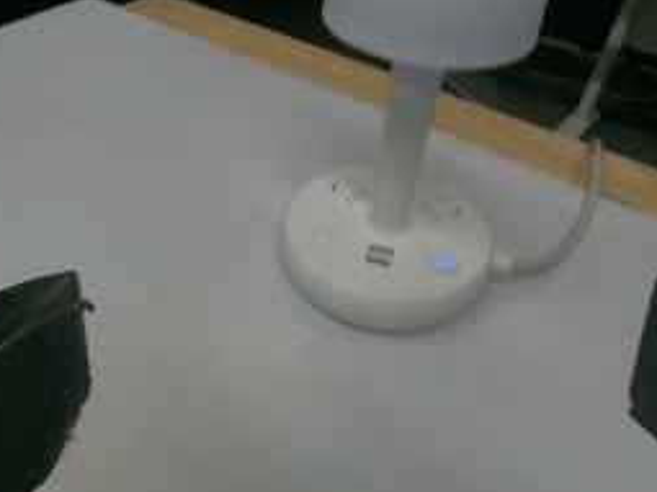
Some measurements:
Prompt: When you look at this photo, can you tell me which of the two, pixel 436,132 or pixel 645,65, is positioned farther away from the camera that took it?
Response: pixel 645,65

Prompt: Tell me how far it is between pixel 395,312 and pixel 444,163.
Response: roughly 0.172m

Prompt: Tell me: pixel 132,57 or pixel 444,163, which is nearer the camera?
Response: pixel 444,163

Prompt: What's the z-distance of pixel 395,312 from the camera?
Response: roughly 0.279m

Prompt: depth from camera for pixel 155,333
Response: roughly 0.283m

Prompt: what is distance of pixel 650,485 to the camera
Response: roughly 0.246m

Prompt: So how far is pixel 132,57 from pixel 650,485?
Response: roughly 0.490m

